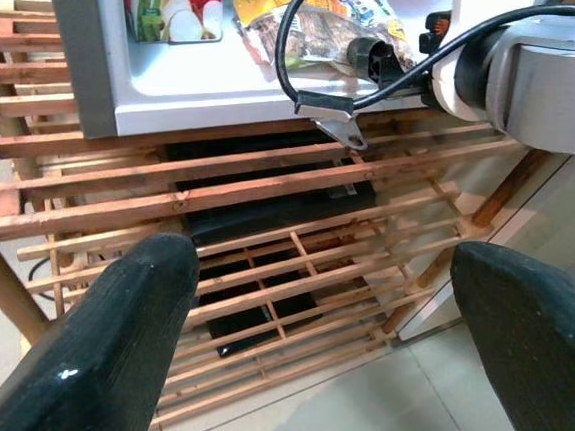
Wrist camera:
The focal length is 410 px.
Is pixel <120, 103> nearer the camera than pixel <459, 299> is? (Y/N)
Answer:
N
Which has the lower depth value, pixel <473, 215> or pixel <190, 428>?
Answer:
pixel <473, 215>
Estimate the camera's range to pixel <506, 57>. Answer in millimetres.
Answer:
203 mm
